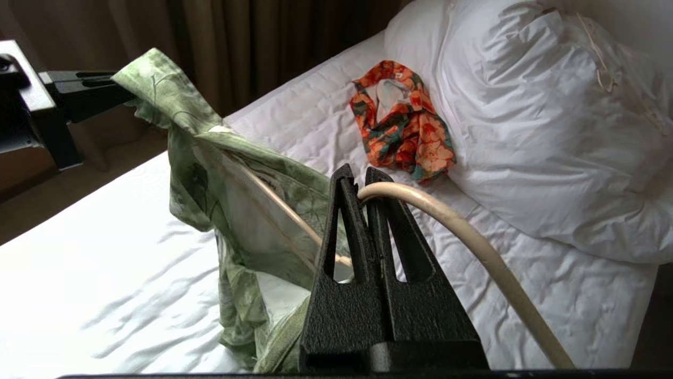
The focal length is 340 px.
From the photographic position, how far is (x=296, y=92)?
1080 millimetres

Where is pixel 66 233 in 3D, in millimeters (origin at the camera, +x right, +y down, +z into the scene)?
(-579, 94, 726)

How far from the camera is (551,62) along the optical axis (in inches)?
32.32

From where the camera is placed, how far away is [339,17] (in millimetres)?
1917

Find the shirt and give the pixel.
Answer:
(208, 158)

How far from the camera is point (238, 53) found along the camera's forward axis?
1.516 metres

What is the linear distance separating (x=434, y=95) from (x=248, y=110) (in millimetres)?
553

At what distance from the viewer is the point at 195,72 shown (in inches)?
58.39

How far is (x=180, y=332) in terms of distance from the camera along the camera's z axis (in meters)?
0.656

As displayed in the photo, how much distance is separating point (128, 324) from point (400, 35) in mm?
1124

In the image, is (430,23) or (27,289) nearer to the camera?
(27,289)

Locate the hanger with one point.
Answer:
[473, 237]

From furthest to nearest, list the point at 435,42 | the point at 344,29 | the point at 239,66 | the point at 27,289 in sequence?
the point at 344,29 > the point at 239,66 > the point at 435,42 > the point at 27,289

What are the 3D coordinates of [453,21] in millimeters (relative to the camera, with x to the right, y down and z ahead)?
(353, -507, 1028)

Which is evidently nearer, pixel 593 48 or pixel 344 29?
pixel 593 48

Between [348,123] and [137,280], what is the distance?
680 millimetres

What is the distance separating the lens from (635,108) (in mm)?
844

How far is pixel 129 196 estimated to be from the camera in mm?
799

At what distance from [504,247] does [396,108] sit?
46.3 cm
